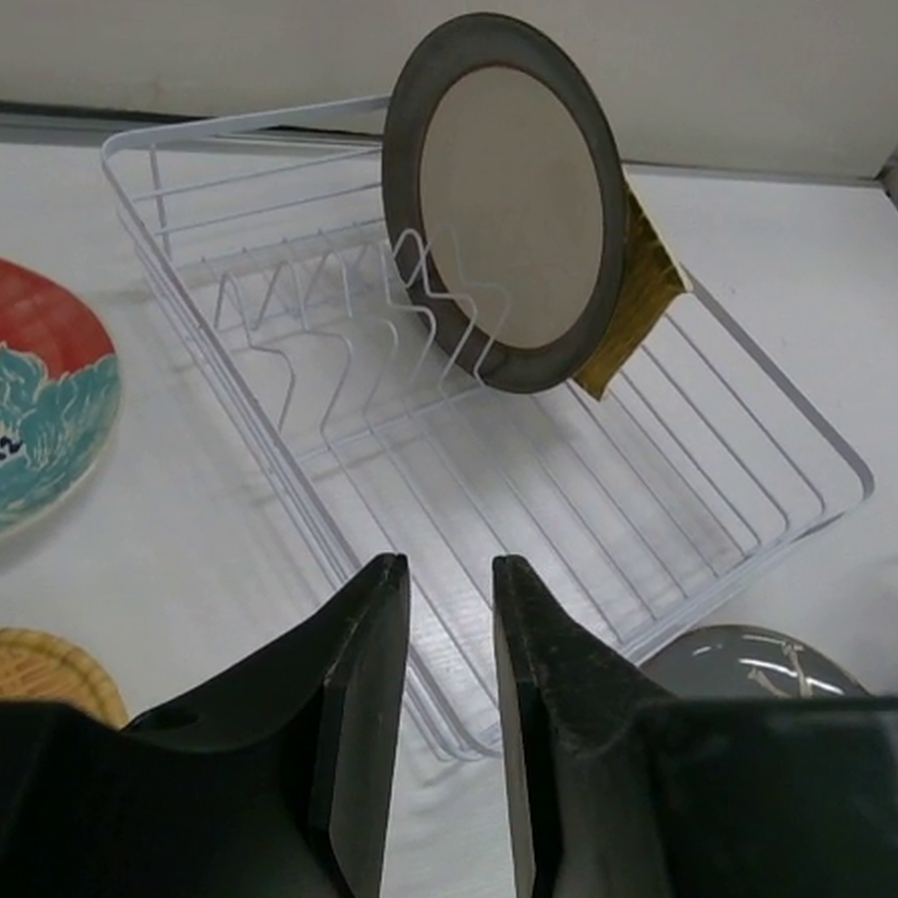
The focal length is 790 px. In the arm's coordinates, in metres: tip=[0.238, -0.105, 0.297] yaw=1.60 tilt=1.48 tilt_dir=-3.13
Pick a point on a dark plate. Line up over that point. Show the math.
Dark plate: pixel (501, 153)
Spot straight below the gripper: (311, 834)
Error right in the picture ≈ 0.054 m
Error up in the picture ≈ 0.337 m
Picture right, in the arm's axes = (cos(yaw), sin(yaw)) = (cos(1.60), sin(1.60)) = (-0.029, 1.000)
Picture up, in the arm's axes = (-sin(yaw), cos(yaw)) = (-1.000, -0.029)
Move = error right · picture right + error up · picture up = 0.054 · (-0.029, 1.000) + 0.337 · (-1.000, -0.029) = (-0.339, 0.044) m
New position = tip + move = (0.238, -0.105) + (-0.339, 0.044) = (-0.101, -0.061) m
Distance to move = √((-0.339)² + 0.044²) = 0.342 m
Lined up before moving (within 0.02 m)? 0.342 ≥ 0.02, so no
